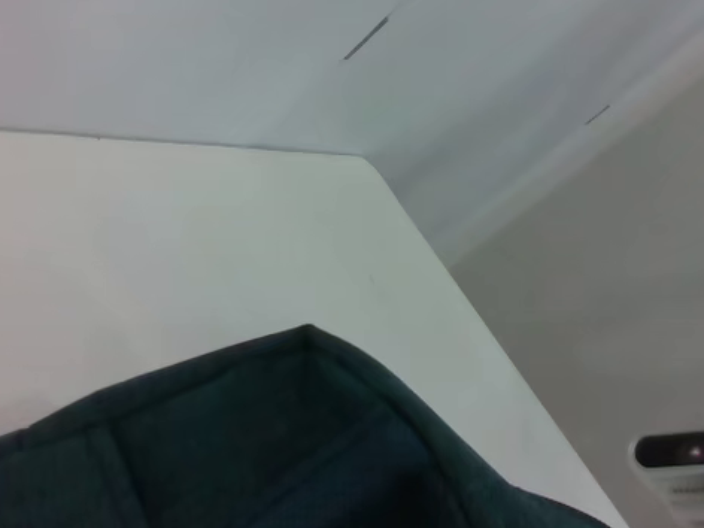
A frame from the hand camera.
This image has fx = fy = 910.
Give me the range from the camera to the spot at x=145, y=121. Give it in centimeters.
58.2 centimeters.
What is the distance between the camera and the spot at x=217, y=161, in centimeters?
66.3 centimeters.
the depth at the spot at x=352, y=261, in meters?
0.731 meters.
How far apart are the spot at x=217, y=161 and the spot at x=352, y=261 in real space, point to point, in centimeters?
14.1 centimeters.
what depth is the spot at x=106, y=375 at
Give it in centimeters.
45.1 centimeters.
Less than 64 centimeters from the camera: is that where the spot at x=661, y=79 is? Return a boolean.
False
